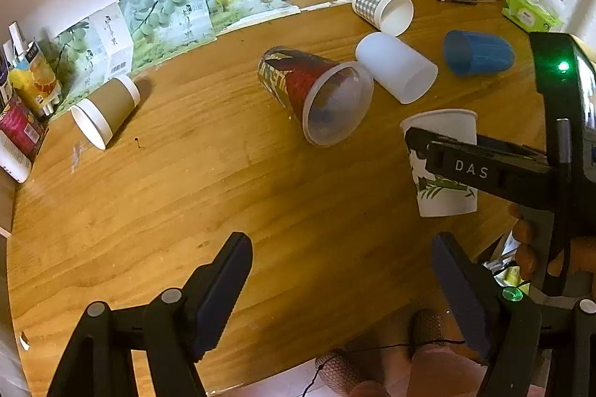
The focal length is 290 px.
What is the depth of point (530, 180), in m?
0.122
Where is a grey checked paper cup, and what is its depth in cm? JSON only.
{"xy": [388, 11], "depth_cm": 40.5}
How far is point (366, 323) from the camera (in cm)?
21.0
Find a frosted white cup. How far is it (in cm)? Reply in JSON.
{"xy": [396, 64], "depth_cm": 31.0}
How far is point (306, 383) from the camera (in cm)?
72.1
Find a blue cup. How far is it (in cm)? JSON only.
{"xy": [469, 52], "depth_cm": 34.4}
